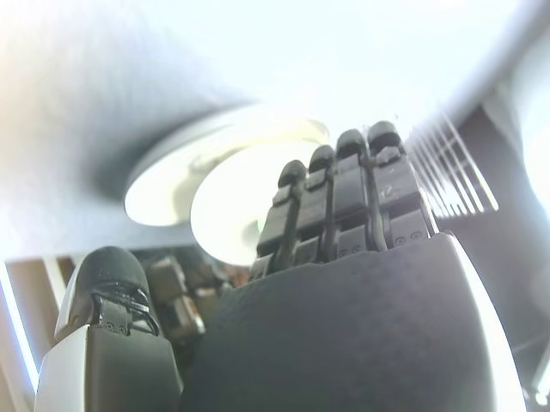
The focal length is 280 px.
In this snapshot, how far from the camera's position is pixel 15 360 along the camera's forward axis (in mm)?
445

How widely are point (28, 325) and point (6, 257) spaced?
329 mm

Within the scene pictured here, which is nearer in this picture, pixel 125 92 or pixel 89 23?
pixel 89 23

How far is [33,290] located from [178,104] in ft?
1.966

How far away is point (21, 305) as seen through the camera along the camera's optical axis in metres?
0.503

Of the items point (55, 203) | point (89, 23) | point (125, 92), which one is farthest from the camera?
point (55, 203)

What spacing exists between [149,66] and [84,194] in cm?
14.1

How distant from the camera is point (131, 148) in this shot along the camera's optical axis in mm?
199

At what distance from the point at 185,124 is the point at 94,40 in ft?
0.275

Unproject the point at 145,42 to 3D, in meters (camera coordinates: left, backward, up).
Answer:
(0.068, -0.128, 0.081)

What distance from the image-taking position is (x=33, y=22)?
9.9cm

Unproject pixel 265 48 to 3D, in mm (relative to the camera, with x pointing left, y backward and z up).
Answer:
(16, -164, 99)

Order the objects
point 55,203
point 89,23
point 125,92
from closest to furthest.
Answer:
point 89,23
point 125,92
point 55,203

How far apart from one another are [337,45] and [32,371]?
25.46 inches

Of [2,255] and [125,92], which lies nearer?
[125,92]

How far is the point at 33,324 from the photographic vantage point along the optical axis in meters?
0.498

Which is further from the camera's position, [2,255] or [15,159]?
[2,255]

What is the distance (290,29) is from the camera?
0.158 m

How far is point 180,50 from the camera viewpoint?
0.460 feet

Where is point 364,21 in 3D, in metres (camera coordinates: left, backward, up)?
(-0.044, -0.177, 0.125)

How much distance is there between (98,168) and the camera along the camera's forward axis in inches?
8.04

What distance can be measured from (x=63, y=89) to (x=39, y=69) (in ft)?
0.050

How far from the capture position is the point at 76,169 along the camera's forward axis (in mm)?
194
